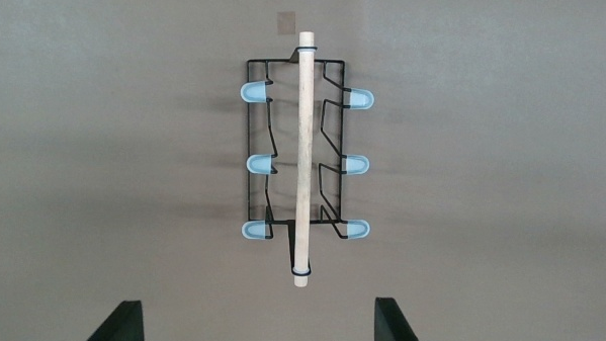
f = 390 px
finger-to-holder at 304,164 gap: 21.4 centimeters
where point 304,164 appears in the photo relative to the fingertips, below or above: above
